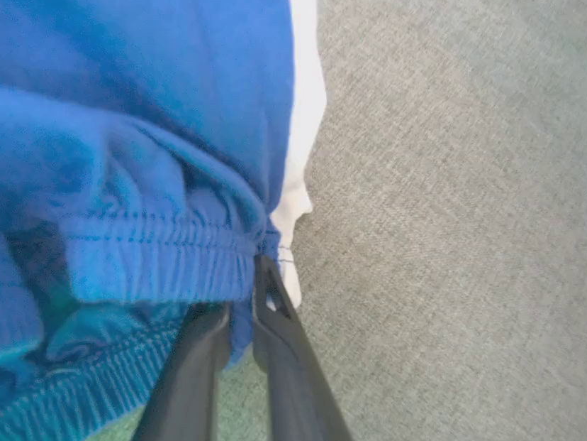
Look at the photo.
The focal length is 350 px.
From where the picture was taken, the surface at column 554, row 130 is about 163 millimeters away.
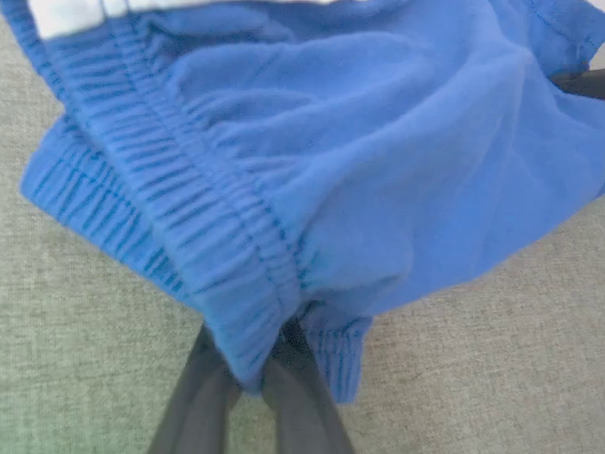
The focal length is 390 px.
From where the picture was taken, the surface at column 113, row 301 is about 98 millimeters away.
